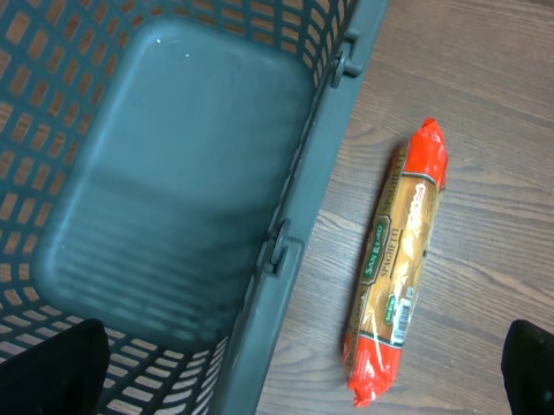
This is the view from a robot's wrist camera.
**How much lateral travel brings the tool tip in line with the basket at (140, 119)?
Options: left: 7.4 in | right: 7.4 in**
left: 7.4 in

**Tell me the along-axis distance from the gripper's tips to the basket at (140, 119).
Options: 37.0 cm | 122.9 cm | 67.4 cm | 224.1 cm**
37.0 cm

